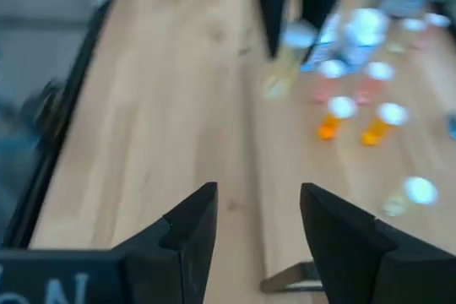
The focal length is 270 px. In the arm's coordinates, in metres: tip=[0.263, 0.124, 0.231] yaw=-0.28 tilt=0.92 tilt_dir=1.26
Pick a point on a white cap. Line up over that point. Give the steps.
White cap: pixel (421, 191)
Going straight down, the gripper lands at: (234, 276)
Offset right in the picture ≈ 0.187 m
Offset up in the picture ≈ 0.067 m
Picture right, in the arm's axes = (cos(yaw), sin(yaw)) = (cos(-0.28), sin(-0.28)) = (0.961, -0.276)
Picture up, in the arm's axes = (-sin(yaw), cos(yaw)) = (0.276, 0.961)
Move = offset right × picture right + offset up × picture up = 0.187 × (0.961, -0.276) + 0.067 × (0.276, 0.961) = (0.198, 0.013) m
Target = tip + move = (0.263, 0.124) + (0.198, 0.013) = (0.461, 0.137) m
Length of the move = √(0.198² + 0.013²) = 0.198 m
Lined up to begin with (within 0.02 m)? 0.198 ≥ 0.02, so no
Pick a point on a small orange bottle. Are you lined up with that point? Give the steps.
Small orange bottle: pixel (340, 105)
Going straight down, the gripper lands at: (234, 276)
Offset right in the picture ≈ 0.121 m
Offset up in the picture ≈ 0.172 m
Picture right, in the arm's axes = (cos(yaw), sin(yaw)) = (cos(-0.28), sin(-0.28)) = (0.961, -0.276)
Picture up, in the arm's axes = (-sin(yaw), cos(yaw)) = (0.276, 0.961)
Move = offset right × picture right + offset up × picture up = 0.121 × (0.961, -0.276) + 0.172 × (0.276, 0.961) = (0.164, 0.132) m
Target = tip + move = (0.263, 0.124) + (0.164, 0.132) = (0.427, 0.256) m
Length of the move = √(0.164² + 0.132²) = 0.211 m
Lined up (within 0.02 m)? 0.211 ≥ 0.02, so no
